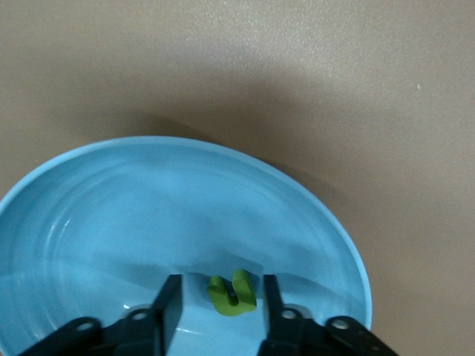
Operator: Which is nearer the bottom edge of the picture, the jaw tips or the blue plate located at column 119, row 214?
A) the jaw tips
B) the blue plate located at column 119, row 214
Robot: A
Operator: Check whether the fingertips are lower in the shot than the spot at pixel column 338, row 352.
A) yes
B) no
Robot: B
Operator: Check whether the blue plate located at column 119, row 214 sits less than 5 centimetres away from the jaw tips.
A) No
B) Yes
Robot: A
